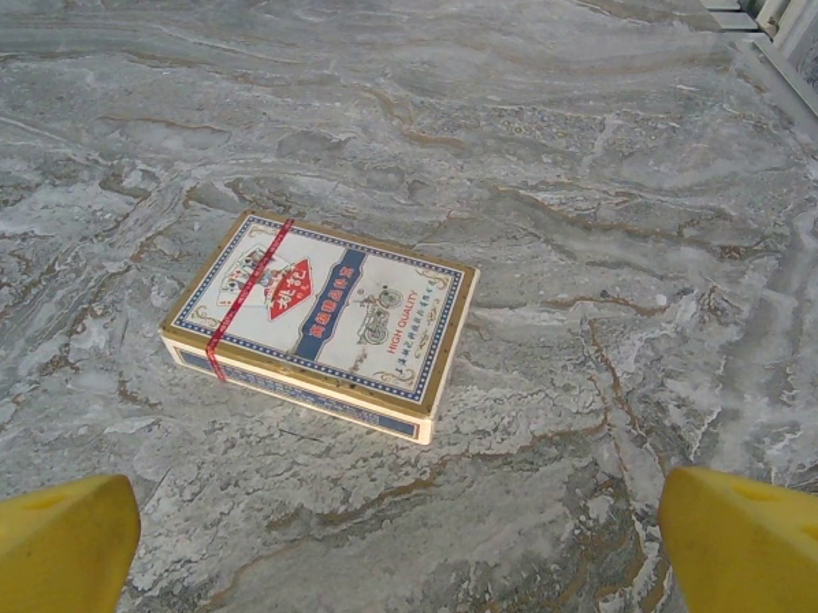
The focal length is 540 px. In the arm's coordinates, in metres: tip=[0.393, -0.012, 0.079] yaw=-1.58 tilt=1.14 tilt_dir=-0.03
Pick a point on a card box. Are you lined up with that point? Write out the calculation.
Card box: pixel (322, 323)
Going straight down, the gripper lands at: (395, 580)
Error right in the picture ≈ -0.022 m
Error up in the picture ≈ 0.069 m
Picture right, in the arm's axes = (cos(yaw), sin(yaw)) = (cos(-1.58), sin(-1.58)) = (-0.009, -1.000)
Picture up, in the arm's axes = (-sin(yaw), cos(yaw)) = (1.000, -0.009)
Move = error right × picture right + error up × picture up = -0.022 × (-0.009, -1.000) + 0.069 × (1.000, -0.009) = (0.069, 0.021) m
New position = tip + move = (0.393, -0.012) + (0.069, 0.021) = (0.462, 0.009) m
Length of the move = √(0.069² + 0.021²) = 0.072 m
Lined up (within 0.02 m)? 0.072 ≥ 0.02, so no
